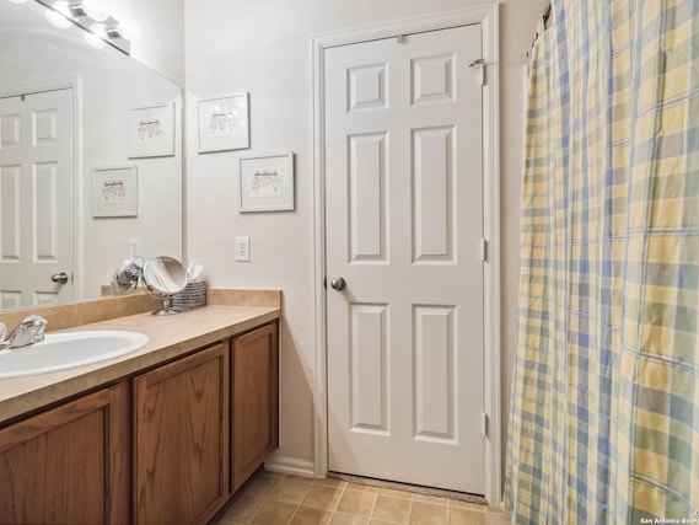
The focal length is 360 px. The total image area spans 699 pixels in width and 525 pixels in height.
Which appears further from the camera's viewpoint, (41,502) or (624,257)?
(41,502)

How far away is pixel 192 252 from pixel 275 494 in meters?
1.29

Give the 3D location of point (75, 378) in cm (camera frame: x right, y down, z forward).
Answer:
(-64, 27, 84)

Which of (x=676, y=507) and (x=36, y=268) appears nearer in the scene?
(x=676, y=507)

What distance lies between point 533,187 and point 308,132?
1.06 metres

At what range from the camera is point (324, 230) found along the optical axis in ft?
5.78

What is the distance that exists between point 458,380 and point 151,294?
4.98ft

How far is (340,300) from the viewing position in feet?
5.75

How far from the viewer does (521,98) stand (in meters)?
1.53

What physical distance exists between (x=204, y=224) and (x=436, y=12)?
1.54 meters

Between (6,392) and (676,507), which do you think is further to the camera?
(6,392)

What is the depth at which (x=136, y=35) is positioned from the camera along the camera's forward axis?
1735 millimetres

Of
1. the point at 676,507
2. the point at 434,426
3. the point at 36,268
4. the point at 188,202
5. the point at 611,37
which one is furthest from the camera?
the point at 188,202

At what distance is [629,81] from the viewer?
705 mm

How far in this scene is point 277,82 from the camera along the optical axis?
1819mm

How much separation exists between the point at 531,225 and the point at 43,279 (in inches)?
73.1

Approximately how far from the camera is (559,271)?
1.11 metres

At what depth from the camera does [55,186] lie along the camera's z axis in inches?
53.9

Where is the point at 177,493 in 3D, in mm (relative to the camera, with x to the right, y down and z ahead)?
(-564, 759, 1172)

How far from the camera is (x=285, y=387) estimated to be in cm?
183

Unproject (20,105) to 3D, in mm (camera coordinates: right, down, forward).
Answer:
(-1142, -546, 1244)

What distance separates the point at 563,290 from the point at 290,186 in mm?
1278

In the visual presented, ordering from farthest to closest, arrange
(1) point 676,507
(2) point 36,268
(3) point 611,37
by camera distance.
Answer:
(2) point 36,268 → (3) point 611,37 → (1) point 676,507
